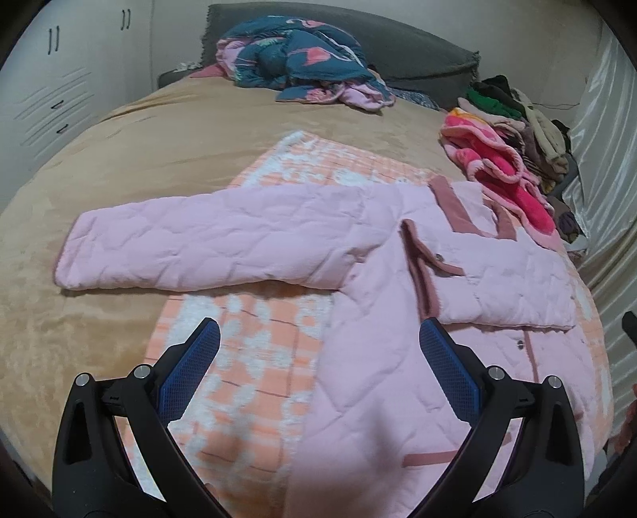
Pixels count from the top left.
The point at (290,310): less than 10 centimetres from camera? no
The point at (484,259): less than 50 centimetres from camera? yes
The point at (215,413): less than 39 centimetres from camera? yes
